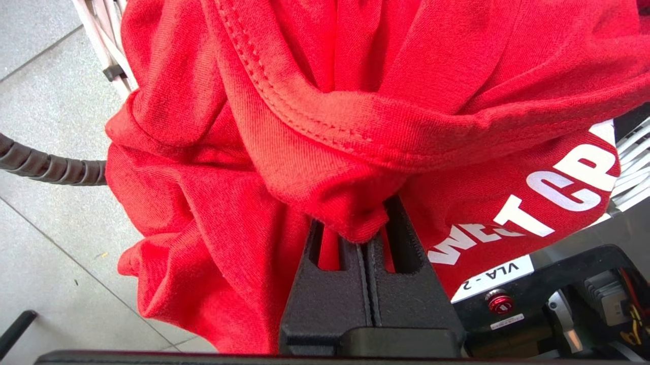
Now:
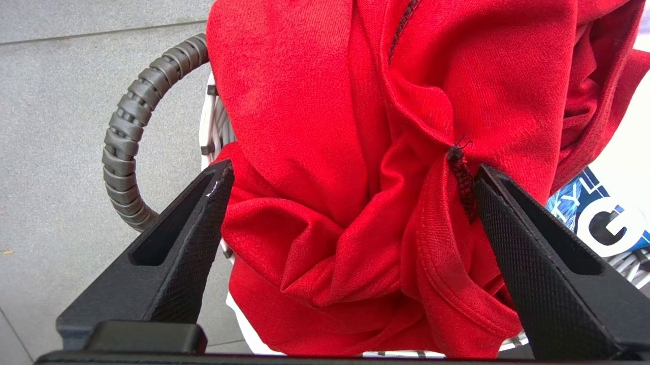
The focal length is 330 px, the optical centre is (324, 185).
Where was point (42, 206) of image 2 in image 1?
[110, 209]
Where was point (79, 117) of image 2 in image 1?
[101, 119]
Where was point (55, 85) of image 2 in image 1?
[68, 95]
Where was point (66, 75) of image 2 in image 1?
[72, 81]
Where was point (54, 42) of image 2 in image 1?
[48, 53]
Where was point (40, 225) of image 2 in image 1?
[116, 226]
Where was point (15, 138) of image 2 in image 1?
[64, 156]
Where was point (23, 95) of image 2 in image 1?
[50, 114]
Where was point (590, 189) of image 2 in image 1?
out of view
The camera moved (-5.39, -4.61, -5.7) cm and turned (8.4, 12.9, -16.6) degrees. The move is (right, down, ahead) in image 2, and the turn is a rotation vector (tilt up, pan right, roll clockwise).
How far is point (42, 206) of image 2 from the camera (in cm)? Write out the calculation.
In image 1: (110, 209)
Lens distortion: small
Without the rotation = (110, 209) rotated by (-8.4, -12.9, 16.6) degrees = (-23, 179)
Disparity in x = -23 - 42 = -65 px
Pixels from centre = -23 - 324 = -347 px
Depth = (focal length * move right - pixels from centre * move ahead) / disparity = (330 * (-5.39) - (-347) * (-5.7)) / (-65) = (-1778.7 - 1977.9) / (-65) = -3756.6 / (-65) = 57.8 cm
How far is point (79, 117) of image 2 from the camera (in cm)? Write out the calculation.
In image 1: (101, 119)
Lens distortion: small
Without the rotation = (101, 119) rotated by (-8.4, -12.9, 16.6) degrees = (12, 78)
Disparity in x = 12 - 79 = -67 px
Pixels from centre = 12 - 324 = -312 px
Depth = (focal length * move right - pixels from centre * move ahead) / disparity = (330 * (-5.39) - (-312) * (-5.7)) / (-67) = (-1778.7 - 1778.4) / (-67) = -3557.1 / (-67) = 53.1 cm
